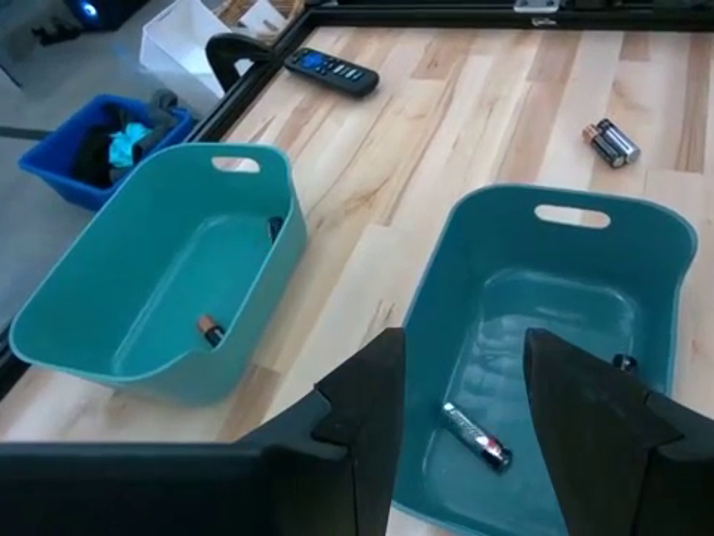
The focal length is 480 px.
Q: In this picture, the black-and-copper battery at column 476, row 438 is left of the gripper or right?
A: right
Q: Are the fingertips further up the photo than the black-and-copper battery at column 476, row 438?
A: yes
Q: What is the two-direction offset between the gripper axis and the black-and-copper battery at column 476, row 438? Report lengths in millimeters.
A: right: 24 mm; down: 138 mm
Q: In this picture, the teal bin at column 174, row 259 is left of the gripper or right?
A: left
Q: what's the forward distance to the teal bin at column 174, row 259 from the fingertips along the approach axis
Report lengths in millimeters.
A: 315 mm
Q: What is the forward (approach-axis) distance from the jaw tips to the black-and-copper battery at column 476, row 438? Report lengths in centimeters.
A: 14.3 cm
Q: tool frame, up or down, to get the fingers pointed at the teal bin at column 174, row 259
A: down
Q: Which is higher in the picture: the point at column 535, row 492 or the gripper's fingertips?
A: the gripper's fingertips
